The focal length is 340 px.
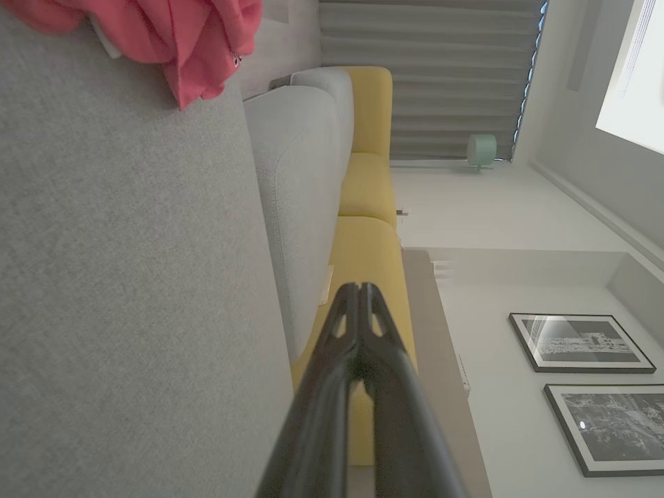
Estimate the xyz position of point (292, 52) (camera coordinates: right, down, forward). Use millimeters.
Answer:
(-249, -1246, 2197)

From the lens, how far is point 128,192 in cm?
18.3

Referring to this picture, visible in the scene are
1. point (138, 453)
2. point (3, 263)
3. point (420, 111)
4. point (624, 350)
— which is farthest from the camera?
point (420, 111)

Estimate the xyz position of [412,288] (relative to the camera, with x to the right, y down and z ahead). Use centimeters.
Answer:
(43.4, 21.3, 178.2)

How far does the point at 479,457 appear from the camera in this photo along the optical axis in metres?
0.995

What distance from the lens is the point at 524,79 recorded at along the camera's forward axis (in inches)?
132.30

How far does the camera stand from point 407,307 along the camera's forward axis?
125.4cm

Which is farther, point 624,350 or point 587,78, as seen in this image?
point 587,78

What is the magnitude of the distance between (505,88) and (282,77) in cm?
268.6

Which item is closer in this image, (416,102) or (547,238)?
(547,238)

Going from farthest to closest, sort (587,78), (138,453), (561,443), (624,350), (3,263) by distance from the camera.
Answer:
1. (587,78)
2. (624,350)
3. (561,443)
4. (138,453)
5. (3,263)

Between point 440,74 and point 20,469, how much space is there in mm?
3968

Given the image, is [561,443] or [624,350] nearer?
[561,443]

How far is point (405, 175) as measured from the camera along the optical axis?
11.094 feet

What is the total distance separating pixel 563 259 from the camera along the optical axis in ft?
6.851

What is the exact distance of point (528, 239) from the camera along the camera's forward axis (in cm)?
219.9

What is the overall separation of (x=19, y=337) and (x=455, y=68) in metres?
3.973

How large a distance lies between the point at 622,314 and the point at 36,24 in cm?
266.0

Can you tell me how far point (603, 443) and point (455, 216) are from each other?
1672 mm

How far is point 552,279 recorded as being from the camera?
216.9cm

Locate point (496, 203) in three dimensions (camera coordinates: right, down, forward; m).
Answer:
(1.391, -0.391, 2.763)

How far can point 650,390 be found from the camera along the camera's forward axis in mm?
1429

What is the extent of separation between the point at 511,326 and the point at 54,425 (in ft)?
6.972
